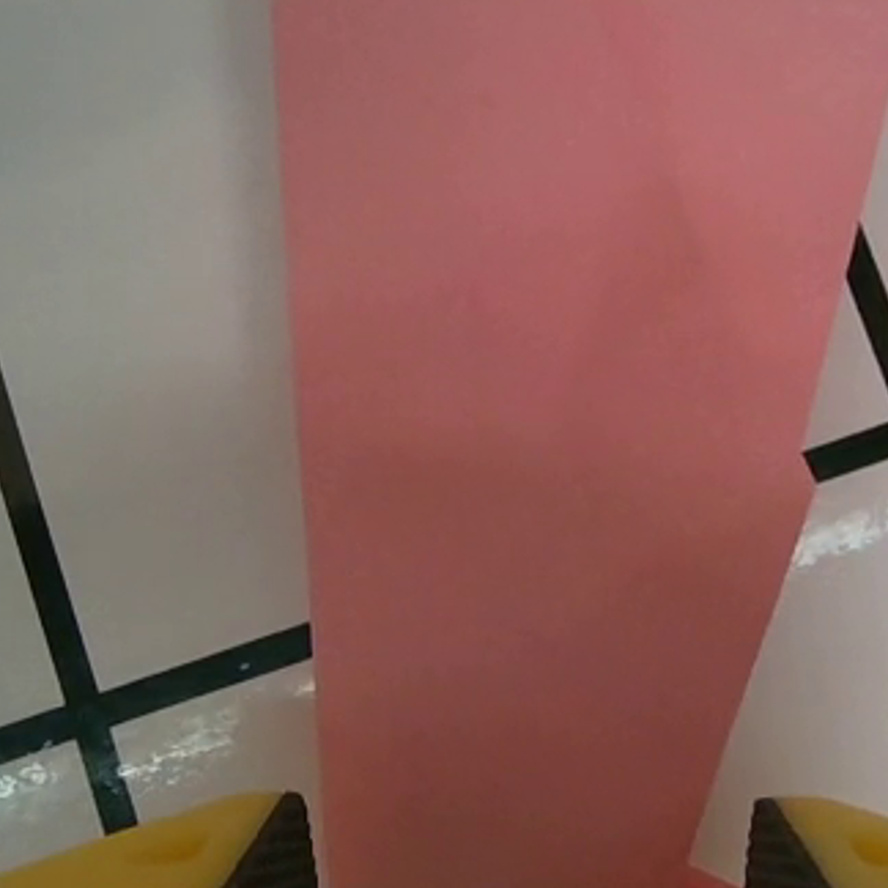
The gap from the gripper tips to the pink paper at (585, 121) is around 78 millimetres.
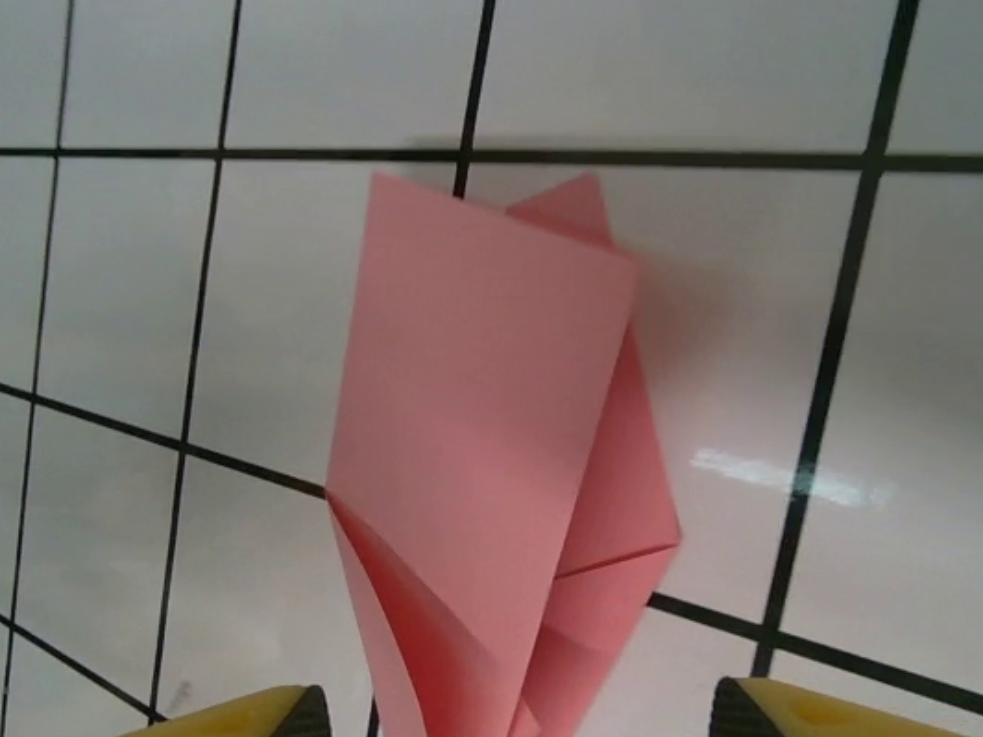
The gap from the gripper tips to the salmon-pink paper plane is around 76 millimetres.
